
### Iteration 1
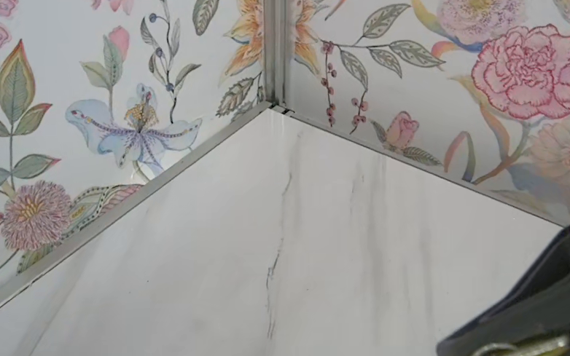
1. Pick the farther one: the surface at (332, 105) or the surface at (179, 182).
surface at (332, 105)
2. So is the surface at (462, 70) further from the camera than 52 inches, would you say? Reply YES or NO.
NO
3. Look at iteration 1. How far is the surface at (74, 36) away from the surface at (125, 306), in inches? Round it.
12

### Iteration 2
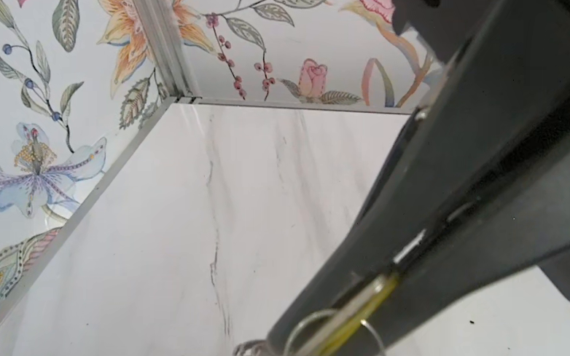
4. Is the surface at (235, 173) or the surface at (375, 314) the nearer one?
surface at (375, 314)
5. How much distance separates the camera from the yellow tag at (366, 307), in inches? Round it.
3
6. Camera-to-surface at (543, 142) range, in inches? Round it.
4

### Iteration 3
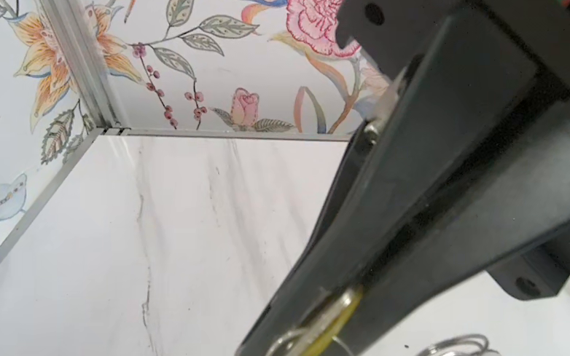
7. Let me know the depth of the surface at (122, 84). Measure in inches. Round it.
33
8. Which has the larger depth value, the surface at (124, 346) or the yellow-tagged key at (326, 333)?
surface at (124, 346)
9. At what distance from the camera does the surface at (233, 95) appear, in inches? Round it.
32
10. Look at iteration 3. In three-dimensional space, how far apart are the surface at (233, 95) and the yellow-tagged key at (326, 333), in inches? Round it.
29
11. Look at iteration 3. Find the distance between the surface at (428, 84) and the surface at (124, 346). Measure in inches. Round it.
20
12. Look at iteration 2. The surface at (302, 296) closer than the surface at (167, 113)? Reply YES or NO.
YES
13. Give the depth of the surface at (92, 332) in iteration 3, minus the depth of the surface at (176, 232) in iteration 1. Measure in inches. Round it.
-5
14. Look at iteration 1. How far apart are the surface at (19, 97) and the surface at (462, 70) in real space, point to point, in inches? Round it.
23
